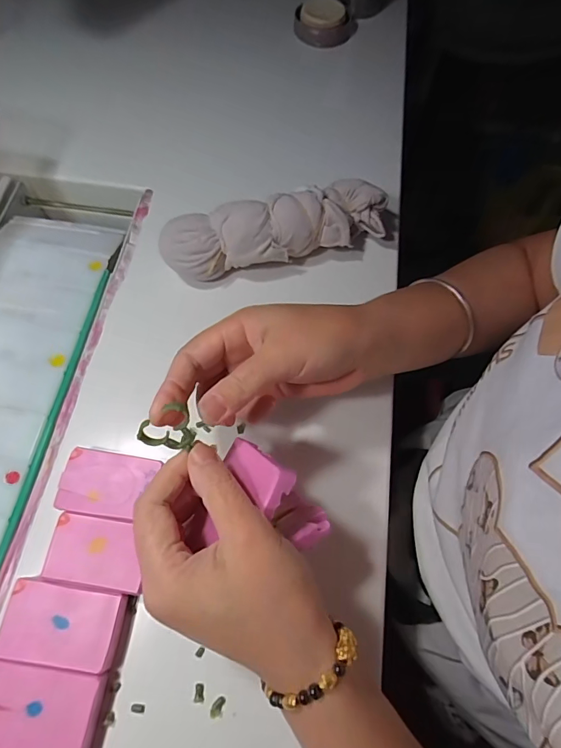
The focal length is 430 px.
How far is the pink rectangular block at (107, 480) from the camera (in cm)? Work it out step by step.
Edge pixels: (54, 507), (161, 463)
Actual span ≈ 8.3 cm
Span in pixels = √((161 - 54)² + (507 - 463)²) = 116 px
Distance from the camera = focal length × actual span / span in pixels = 430 × 8.3 / 116 = 30.8 cm
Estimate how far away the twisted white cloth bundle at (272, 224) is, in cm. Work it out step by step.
Edge pixels: (161, 256), (387, 201)
Actual span ≈ 20.7 cm
Span in pixels = √((387 - 161)² + (256 - 201)²) = 233 px
Distance from the camera = focal length × actual span / span in pixels = 430 × 20.7 / 233 = 38.2 cm
